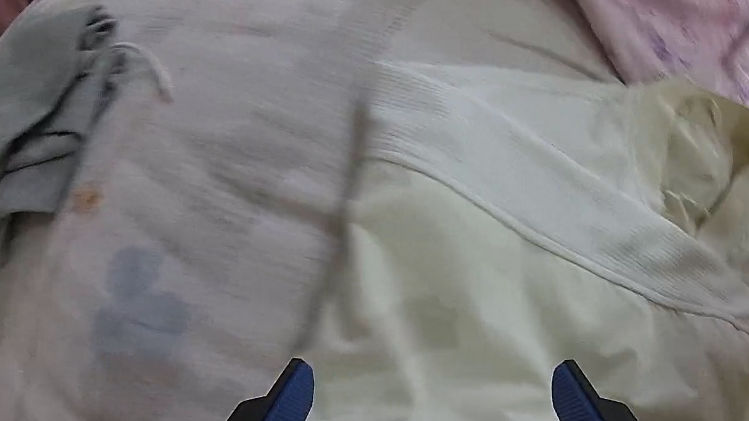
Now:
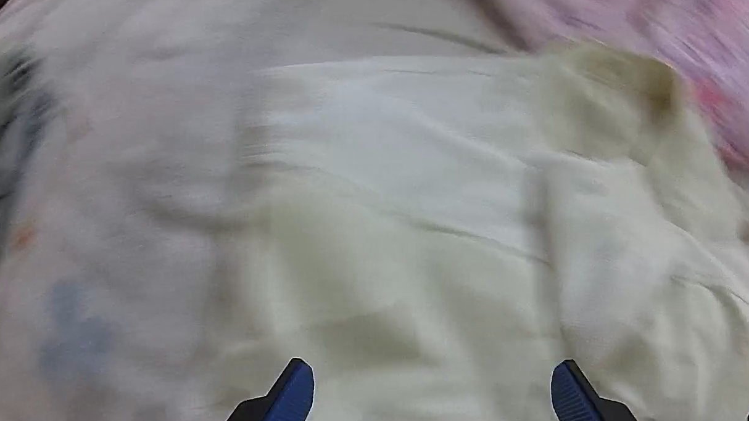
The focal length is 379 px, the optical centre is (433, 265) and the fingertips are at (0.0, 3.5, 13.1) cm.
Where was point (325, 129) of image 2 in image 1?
[442, 133]
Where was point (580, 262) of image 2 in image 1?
[666, 292]
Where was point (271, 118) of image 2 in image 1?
[385, 113]
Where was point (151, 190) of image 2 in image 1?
[240, 168]
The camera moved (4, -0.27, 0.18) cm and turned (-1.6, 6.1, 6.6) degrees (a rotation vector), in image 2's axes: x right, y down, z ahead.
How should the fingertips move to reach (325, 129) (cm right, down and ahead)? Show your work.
Match in image 1: (442, 133)
Lens distortion: too large to triangulate
Depth by eye ≈ 24.9 cm
Right of the camera ≈ -7.7 cm
Down from the camera ≈ -9.7 cm
From the fingertips = (right, down, depth) - fingertips = (-7.7, -9.7, 24.9) - (0.0, 3.5, 13.1) = (-7.7, -13.2, 11.8) cm
Between the fingers? no
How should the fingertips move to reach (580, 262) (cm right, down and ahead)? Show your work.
Match in image 1: (666, 292)
Lens distortion: too large to triangulate
Depth by eye ≈ 25.9 cm
Right of the camera ≈ 10.6 cm
Down from the camera ≈ -0.2 cm
From the fingertips = (right, down, depth) - fingertips = (10.6, -0.2, 25.9) - (0.0, 3.5, 13.1) = (10.6, -3.7, 12.8) cm
Between the fingers? no
